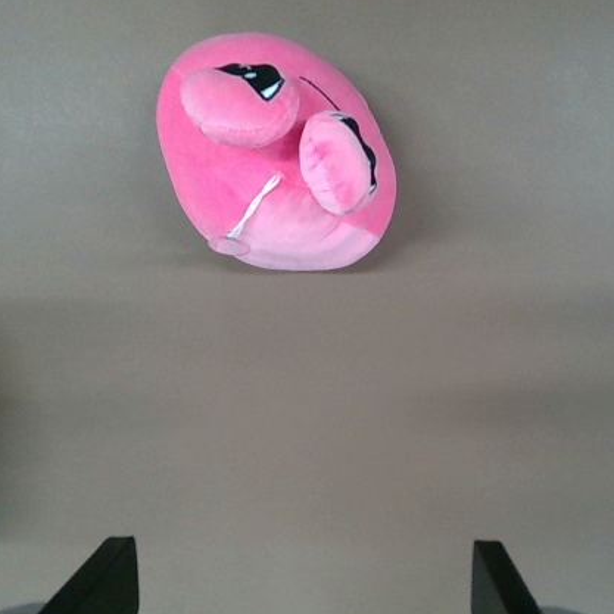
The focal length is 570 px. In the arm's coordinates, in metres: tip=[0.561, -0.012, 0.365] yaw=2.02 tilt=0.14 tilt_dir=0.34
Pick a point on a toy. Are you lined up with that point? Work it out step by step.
Toy: pixel (277, 158)
Spot straight below the gripper: (338, 314)
Offset right in the picture ≈ -0.031 m
Offset up in the picture ≈ 0.125 m
Picture right, in the arm's axes = (cos(yaw), sin(yaw)) = (cos(2.02), sin(2.02)) = (-0.434, 0.901)
Picture up, in the arm's axes = (-sin(yaw), cos(yaw)) = (-0.901, -0.434)
Move = offset right × picture right + offset up × picture up = -0.031 × (-0.434, 0.901) + 0.125 × (-0.901, -0.434) = (-0.099, -0.082) m
Goal = tip + move = (0.561, -0.012) + (-0.099, -0.082) = (0.462, -0.094) m
Length of the move = √((-0.099)² + (-0.082)²) = 0.129 m
Lined up (within 0.02 m)? 0.129 ≥ 0.02, so no
